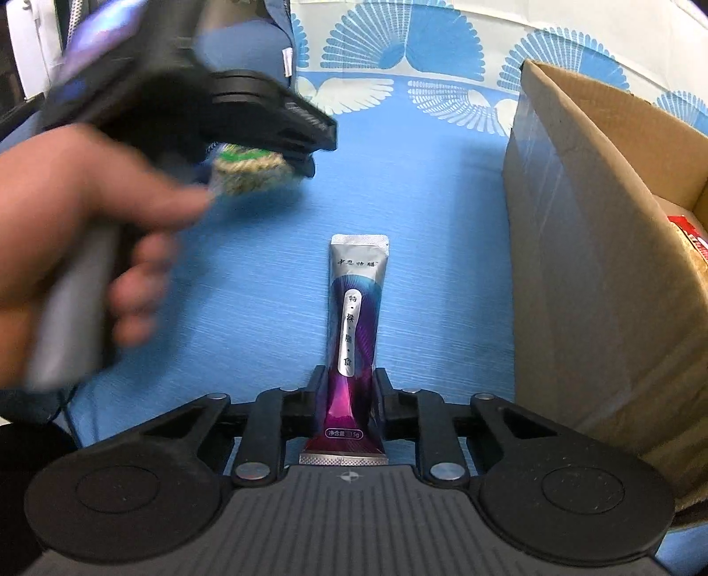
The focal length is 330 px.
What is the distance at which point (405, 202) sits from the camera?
0.908 ft

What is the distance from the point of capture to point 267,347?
19.2 centimetres

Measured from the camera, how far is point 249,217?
27.5 centimetres

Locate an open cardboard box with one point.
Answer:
(598, 266)

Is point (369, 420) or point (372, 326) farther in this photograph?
point (372, 326)

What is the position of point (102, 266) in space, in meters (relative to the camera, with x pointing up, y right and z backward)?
(0.012, -0.094, -0.099)

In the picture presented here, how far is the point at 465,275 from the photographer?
0.726 feet

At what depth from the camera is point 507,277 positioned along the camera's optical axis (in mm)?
218

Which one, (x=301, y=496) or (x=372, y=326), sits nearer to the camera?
(x=301, y=496)

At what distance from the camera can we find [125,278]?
108mm

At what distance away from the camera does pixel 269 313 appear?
0.21 meters

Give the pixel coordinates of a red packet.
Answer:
[690,231]

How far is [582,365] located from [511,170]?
0.23 meters

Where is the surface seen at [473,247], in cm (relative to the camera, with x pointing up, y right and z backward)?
(3.7, 9.3, -23.8)

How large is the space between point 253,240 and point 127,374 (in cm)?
14.2

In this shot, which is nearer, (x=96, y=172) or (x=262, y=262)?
(x=96, y=172)

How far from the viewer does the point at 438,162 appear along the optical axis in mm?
323

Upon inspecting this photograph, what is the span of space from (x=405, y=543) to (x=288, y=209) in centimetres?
27.2

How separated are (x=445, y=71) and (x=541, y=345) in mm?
492
